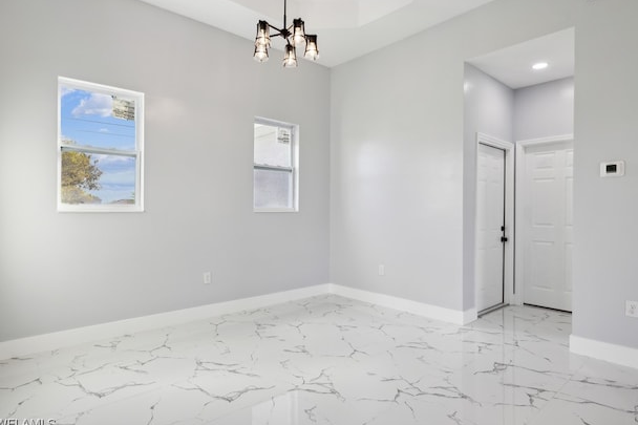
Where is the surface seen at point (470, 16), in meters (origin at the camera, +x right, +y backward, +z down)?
(1.56, -3.86, -2.02)

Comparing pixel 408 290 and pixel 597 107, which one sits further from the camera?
pixel 408 290

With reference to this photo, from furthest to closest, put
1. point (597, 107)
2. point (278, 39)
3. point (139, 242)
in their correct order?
point (278, 39) → point (139, 242) → point (597, 107)

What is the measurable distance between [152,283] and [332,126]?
3.16 meters

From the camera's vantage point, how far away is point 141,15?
12.0ft

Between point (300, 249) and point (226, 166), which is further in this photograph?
point (300, 249)

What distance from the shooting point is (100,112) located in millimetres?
3507

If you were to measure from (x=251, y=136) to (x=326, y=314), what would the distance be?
2.28 m

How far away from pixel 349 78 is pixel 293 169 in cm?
148

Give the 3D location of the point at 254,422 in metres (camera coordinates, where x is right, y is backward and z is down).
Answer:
(-0.37, -2.15, 1.20)

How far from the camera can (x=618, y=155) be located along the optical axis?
9.80 feet

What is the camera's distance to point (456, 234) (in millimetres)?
4011

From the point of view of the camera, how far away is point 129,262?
3.61 metres

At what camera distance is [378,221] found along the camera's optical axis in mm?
4832

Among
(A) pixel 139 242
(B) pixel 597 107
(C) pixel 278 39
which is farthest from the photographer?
(C) pixel 278 39

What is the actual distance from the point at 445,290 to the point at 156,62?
12.6 ft

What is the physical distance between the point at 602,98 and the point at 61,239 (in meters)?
4.68

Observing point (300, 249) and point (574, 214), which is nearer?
point (574, 214)

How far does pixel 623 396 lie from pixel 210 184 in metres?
3.94

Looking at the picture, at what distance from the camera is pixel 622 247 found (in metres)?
2.96

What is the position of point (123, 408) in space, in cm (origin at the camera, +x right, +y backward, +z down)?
(-118, -227, 118)

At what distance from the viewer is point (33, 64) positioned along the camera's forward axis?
10.1 feet

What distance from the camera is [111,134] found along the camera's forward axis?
3.57 m
